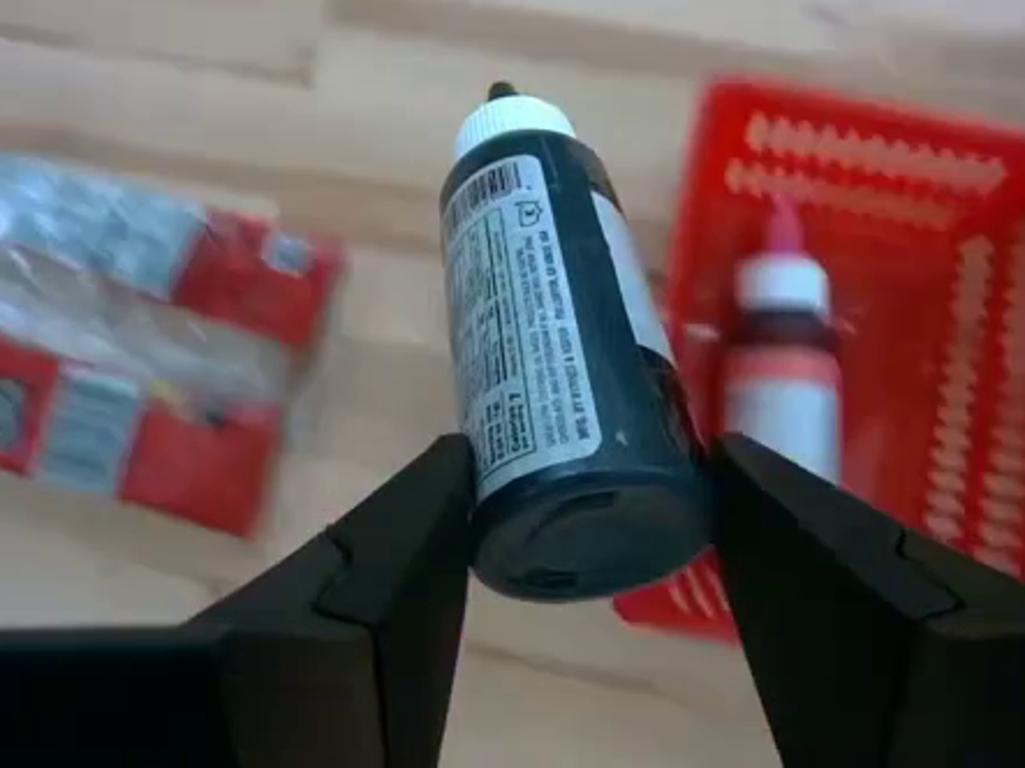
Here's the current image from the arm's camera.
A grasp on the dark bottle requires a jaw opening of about 3.3 centimeters.
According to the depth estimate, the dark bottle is 10.5 centimeters from the camera.
